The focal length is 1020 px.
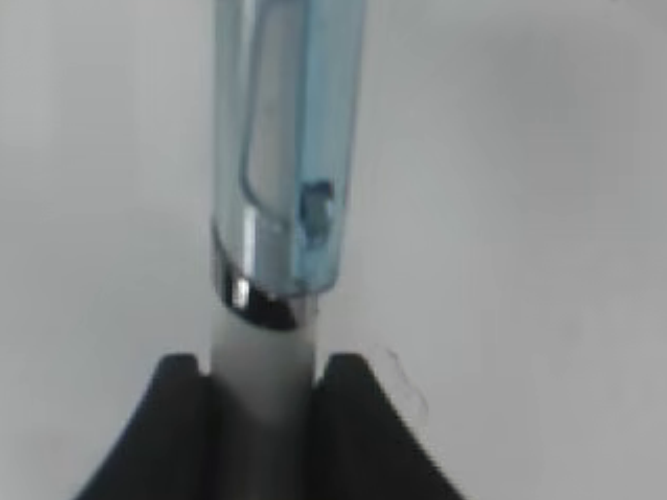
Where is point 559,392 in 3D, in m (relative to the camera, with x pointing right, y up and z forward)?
(0.038, -0.024, 0.179)

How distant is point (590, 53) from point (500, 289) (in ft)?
0.133

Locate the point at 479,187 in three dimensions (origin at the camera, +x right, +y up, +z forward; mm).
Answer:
(23, 10, 164)

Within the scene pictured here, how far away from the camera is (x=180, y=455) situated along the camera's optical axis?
9.3 cm

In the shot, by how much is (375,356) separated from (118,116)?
5.9cm

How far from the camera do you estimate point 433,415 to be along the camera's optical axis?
7.06 inches

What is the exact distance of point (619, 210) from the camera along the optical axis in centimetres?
16.7

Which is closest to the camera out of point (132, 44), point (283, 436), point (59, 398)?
point (283, 436)

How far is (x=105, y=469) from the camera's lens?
3.60 inches

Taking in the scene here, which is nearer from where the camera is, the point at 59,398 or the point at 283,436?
the point at 283,436

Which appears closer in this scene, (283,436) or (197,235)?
(283,436)

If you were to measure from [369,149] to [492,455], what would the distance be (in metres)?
0.060

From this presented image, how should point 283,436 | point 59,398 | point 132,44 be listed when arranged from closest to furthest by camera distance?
point 283,436, point 132,44, point 59,398

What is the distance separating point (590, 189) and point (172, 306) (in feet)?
0.229

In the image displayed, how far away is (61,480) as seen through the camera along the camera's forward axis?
180 millimetres

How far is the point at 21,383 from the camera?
17.3cm

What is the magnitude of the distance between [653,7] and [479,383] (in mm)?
67

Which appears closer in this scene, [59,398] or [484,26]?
[484,26]

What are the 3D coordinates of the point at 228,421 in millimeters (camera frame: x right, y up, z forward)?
(-11, -18, 109)

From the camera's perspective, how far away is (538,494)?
0.186 m

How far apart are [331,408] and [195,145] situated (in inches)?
2.66

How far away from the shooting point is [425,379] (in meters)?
0.177

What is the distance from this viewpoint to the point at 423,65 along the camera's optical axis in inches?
6.14
